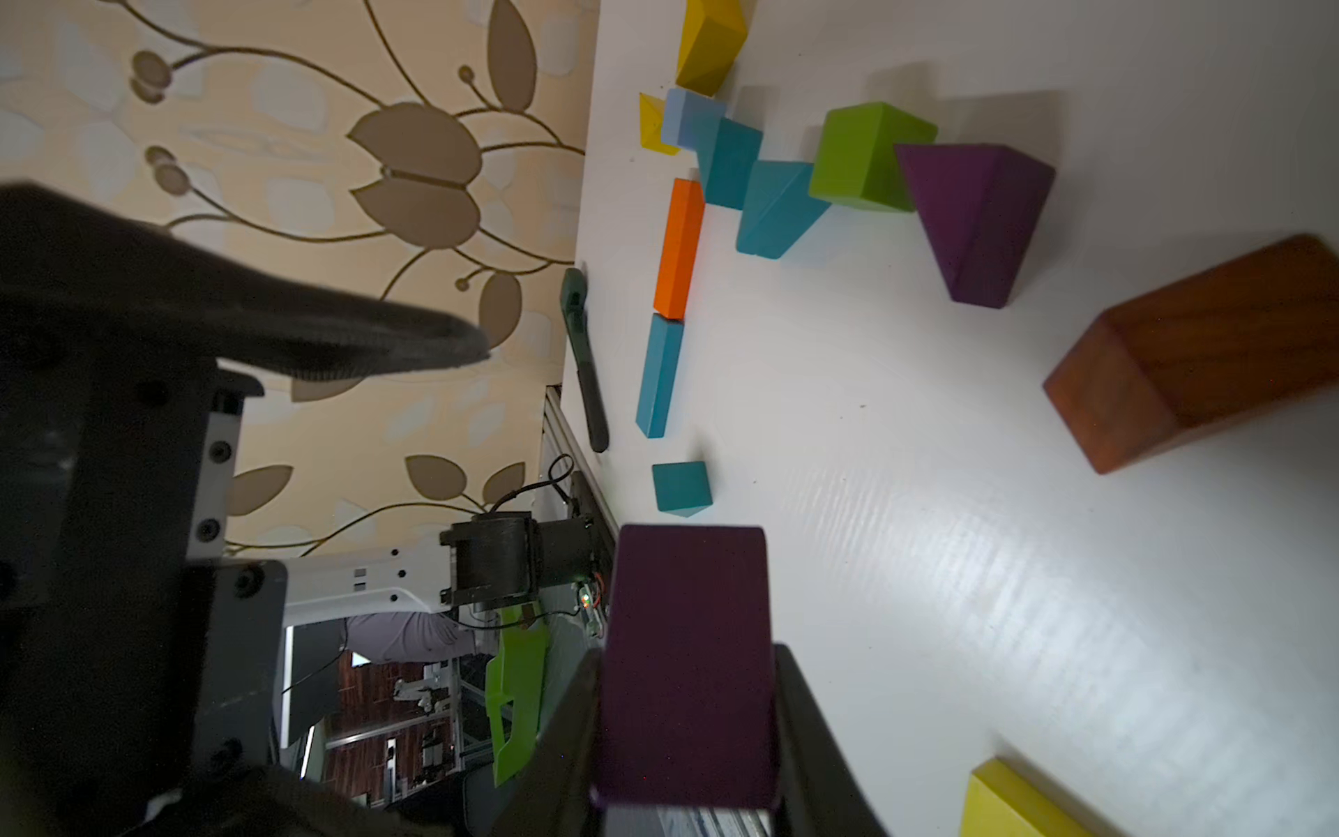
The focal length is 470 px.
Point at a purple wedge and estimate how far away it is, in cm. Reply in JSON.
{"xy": [688, 638], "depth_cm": 8.4}
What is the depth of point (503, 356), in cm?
71.2
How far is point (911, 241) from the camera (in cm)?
17.8
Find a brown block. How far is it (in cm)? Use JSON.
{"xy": [1194, 363], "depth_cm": 9.7}
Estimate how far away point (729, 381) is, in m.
0.282
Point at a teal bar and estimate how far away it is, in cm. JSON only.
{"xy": [658, 377], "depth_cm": 34.2}
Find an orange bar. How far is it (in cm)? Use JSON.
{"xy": [680, 247], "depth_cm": 31.2}
